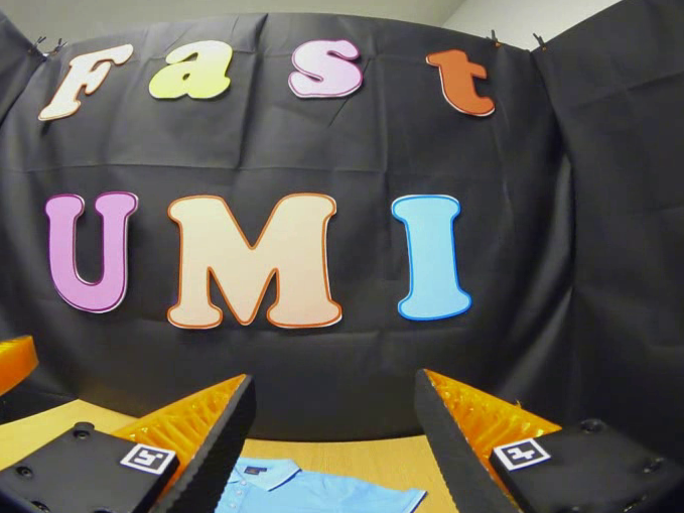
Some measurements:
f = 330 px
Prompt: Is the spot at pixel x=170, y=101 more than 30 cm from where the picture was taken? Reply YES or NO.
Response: YES

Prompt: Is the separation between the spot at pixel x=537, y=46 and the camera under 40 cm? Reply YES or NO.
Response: NO

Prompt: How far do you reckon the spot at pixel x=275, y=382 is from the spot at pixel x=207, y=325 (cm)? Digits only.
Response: 19

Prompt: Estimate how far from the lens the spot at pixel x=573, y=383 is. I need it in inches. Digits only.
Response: 26

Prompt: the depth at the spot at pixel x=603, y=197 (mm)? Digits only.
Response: 666

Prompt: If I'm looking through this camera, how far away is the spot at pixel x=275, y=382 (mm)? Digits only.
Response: 610

